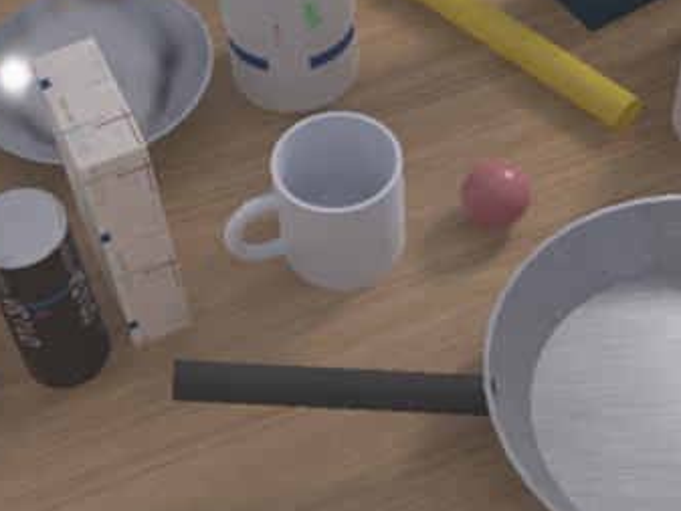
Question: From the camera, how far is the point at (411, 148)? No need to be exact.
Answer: That's 36 in.

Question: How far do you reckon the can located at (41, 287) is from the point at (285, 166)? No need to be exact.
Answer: It comes to 7 in.

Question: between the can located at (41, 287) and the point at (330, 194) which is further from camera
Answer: That would be the point at (330, 194).

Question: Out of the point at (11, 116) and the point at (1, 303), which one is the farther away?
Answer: Looks like the point at (11, 116).

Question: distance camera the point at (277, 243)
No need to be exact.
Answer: Depth: 33 in.

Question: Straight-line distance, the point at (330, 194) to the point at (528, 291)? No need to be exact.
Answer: Roughly 6 in.

